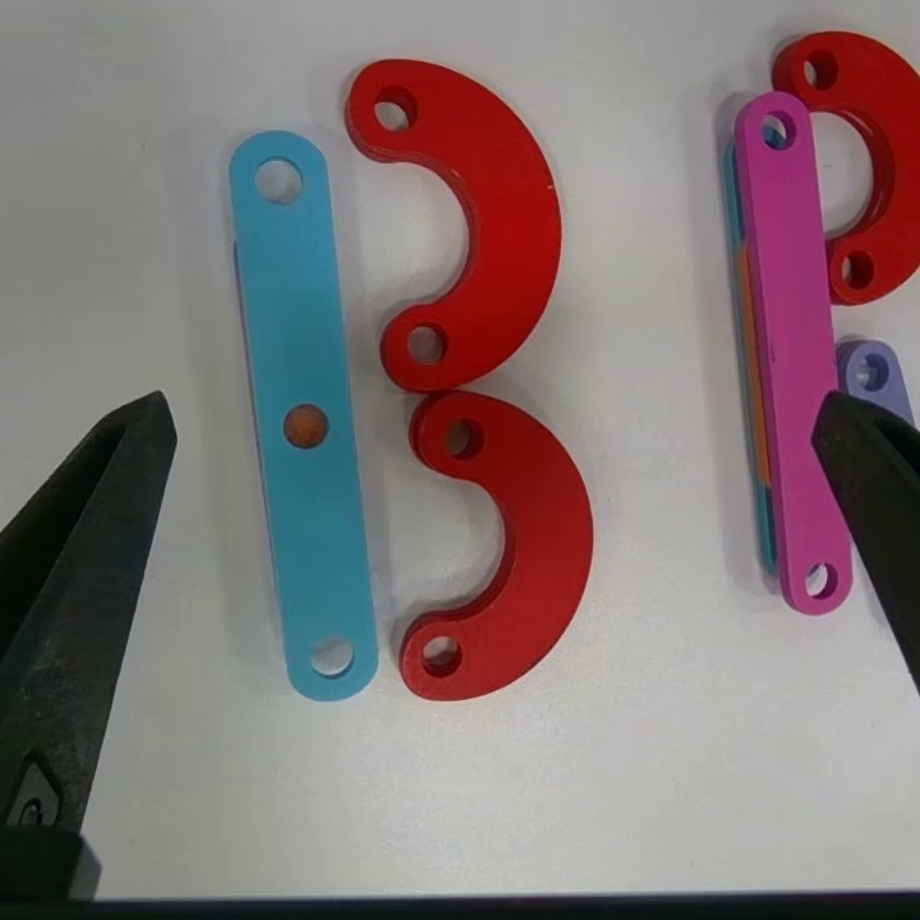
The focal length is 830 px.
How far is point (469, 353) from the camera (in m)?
0.187
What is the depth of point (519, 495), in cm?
19.2
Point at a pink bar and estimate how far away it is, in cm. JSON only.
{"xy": [777, 170], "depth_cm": 19.9}
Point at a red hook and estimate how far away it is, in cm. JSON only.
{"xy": [464, 138], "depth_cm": 18.2}
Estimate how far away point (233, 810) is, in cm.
18.7
